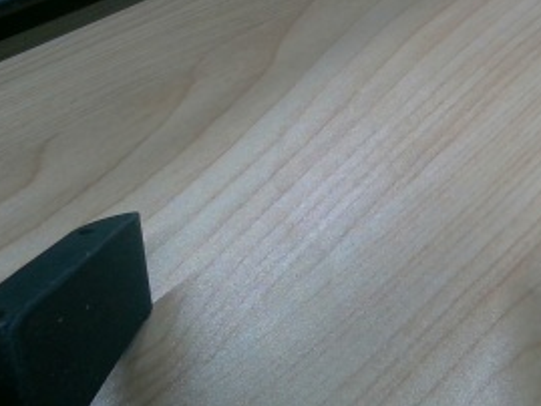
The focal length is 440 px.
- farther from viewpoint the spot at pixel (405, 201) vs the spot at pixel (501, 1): spot at pixel (501, 1)
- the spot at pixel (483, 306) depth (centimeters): 8.7
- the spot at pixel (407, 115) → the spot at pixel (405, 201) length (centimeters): 3.1
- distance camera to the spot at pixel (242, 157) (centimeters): 11.7
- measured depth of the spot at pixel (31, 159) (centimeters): 12.1
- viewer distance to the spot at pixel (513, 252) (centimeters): 9.4
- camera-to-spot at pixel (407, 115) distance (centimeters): 12.1
